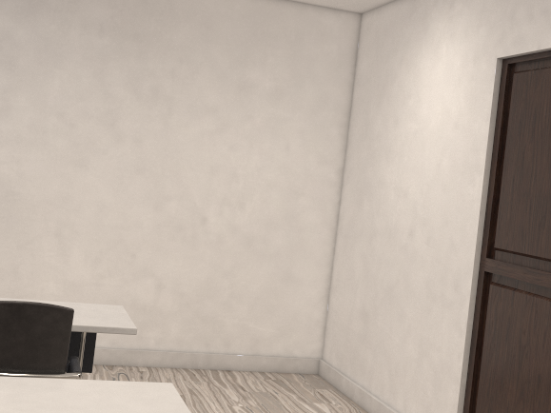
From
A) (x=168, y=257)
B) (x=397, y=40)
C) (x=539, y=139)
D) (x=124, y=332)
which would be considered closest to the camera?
(x=124, y=332)

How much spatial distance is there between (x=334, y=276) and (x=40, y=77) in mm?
2721

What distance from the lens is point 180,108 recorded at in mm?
6401

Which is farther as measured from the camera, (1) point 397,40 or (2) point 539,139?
(1) point 397,40

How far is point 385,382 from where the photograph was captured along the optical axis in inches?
224

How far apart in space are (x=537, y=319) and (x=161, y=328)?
124 inches

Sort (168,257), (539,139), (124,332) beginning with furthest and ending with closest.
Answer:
(168,257) > (539,139) > (124,332)

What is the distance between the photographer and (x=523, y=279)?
4339 millimetres

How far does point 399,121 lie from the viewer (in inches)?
232

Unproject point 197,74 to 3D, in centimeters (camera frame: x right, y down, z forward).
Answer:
(-60, -101, 642)

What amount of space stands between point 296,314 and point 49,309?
3642 mm

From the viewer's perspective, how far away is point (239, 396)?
232 inches

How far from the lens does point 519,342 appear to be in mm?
4348

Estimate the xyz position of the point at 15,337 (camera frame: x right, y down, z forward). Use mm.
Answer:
(-1008, 506, 3326)

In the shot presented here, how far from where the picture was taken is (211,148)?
21.3 feet

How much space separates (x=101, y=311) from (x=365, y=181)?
2791mm

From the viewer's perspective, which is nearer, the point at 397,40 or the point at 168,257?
the point at 397,40

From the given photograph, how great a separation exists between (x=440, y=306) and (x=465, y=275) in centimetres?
34

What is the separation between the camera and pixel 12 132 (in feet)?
19.9

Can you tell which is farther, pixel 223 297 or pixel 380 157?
pixel 223 297

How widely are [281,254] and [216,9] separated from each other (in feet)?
6.47

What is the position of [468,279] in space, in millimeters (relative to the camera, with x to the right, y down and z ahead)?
(1096, 412, 4793)

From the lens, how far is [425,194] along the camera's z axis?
212 inches
